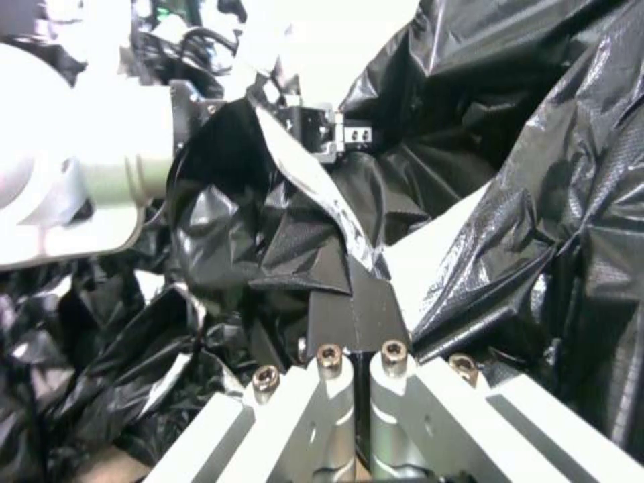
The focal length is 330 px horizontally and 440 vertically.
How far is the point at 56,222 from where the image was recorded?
0.191 m

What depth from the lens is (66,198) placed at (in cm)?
18.9
